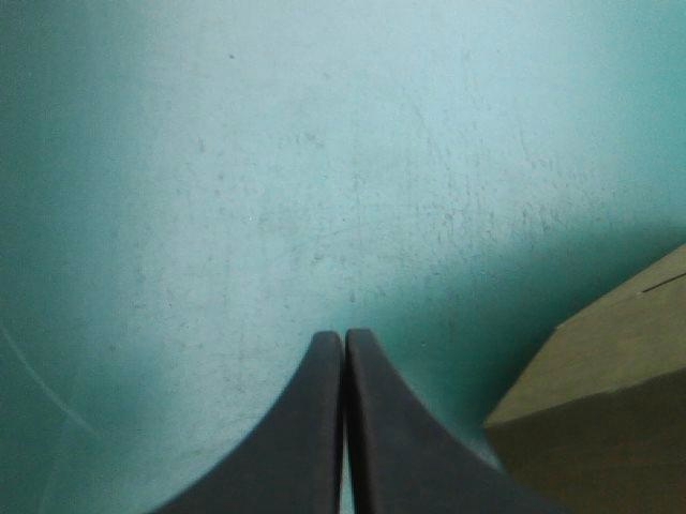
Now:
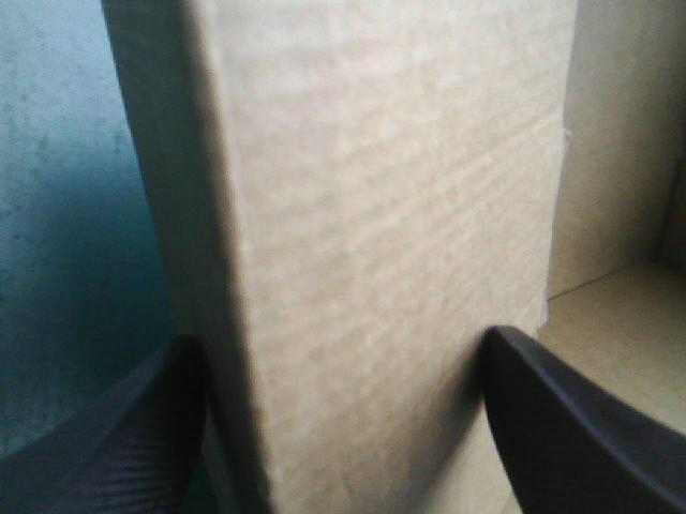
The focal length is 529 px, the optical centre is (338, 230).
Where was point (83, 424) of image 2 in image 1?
on the gripper
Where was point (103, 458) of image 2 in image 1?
on the gripper
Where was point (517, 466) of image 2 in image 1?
on the gripper
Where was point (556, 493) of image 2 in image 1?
on the gripper
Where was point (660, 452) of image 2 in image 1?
on the gripper
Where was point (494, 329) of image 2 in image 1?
on the gripper
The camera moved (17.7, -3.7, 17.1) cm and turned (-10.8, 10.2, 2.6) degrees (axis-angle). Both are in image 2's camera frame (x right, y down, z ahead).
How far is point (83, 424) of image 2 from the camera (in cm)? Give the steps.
Match in image 1: it moves with the camera, so can't triangulate
Estimated depth ≈ 8.1 cm
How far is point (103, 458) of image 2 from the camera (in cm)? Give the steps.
Match in image 1: it moves with the camera, so can't triangulate
Estimated depth ≈ 7.3 cm
